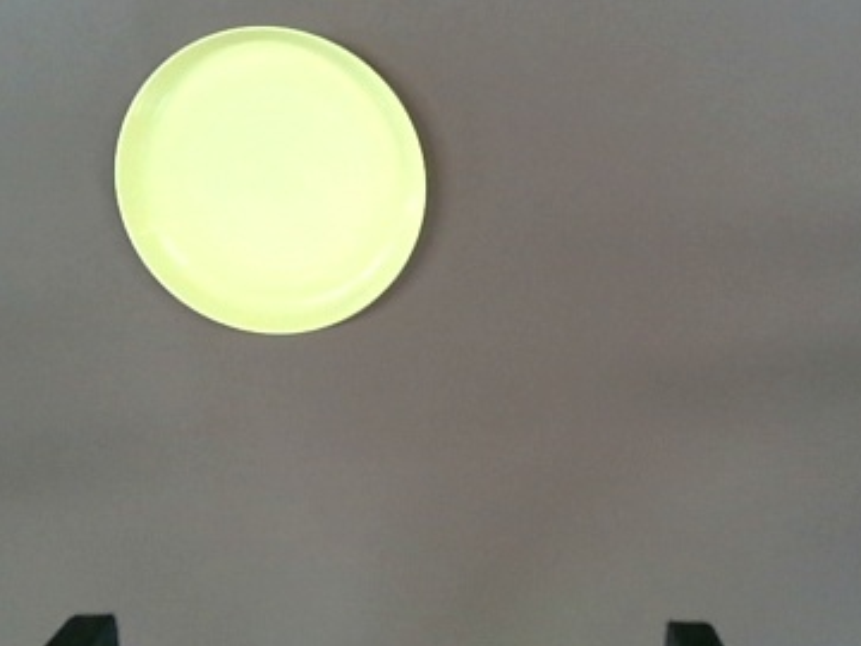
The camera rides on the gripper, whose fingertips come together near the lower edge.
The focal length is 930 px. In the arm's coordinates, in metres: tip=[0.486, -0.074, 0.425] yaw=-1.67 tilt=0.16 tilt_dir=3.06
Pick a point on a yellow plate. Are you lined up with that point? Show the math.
Yellow plate: at (269, 154)
Going straight down, the gripper lands at: (436, 214)
Gap right in the picture: about -0.101 m
Gap up in the picture: about 0.039 m
Picture right, in the arm's axes = (cos(yaw), sin(yaw)) = (cos(-1.67), sin(-1.67)) = (-0.099, -0.995)
Picture up, in the arm's axes = (-sin(yaw), cos(yaw)) = (0.995, -0.099)
Move = gap right * picture right + gap up * picture up = -0.101 * (-0.099, -0.995) + 0.039 * (0.995, -0.099) = (0.049, 0.097) m
Target = tip + move = (0.486, -0.074) + (0.049, 0.097) = (0.535, 0.023) m
Distance to move = sqrt(0.049^2 + 0.097^2) = 0.109 m
Lined up (within 0.02 m)? 0.109 >= 0.02, so no
